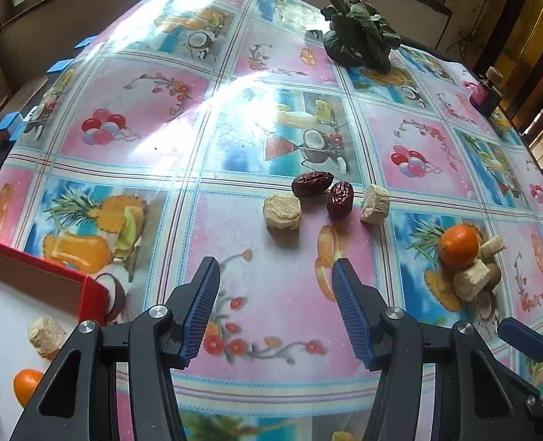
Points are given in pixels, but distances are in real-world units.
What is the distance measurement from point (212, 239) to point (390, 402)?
141 mm

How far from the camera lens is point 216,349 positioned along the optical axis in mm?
132

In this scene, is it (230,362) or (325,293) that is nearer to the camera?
(230,362)

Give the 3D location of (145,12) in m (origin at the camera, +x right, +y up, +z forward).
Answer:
(-0.177, 0.282, 0.229)

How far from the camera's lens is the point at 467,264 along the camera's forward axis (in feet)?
0.493

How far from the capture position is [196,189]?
0.181 metres

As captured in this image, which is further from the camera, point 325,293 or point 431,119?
point 431,119

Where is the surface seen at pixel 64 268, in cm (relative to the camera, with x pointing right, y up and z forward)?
(-11.8, -3.0, 10.8)

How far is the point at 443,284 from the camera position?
0.538ft

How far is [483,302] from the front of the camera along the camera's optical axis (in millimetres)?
158

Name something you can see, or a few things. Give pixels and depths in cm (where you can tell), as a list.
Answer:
- pale crumbly chunk [46,336]
- red-walled box [90,293]: 11.1 cm
- tablecloth [278,325]: 14.3 cm

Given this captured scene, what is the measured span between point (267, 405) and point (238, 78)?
299 millimetres

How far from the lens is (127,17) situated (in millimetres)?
225

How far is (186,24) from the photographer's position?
0.238 meters

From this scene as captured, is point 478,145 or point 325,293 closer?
point 325,293

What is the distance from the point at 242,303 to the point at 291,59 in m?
0.302

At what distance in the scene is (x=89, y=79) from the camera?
0.186m

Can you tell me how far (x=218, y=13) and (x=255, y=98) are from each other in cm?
17.5
